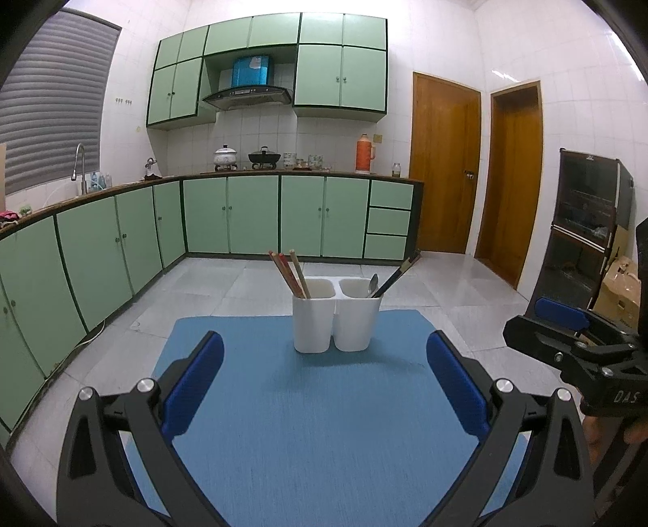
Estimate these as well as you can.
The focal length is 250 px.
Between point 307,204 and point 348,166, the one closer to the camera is point 307,204.
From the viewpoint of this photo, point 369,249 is 2.14 m away.
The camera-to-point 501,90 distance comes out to 1.65 m.
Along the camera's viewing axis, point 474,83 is 1.91 m out.
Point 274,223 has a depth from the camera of 2.06 m.
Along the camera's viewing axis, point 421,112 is 2.12 m out.
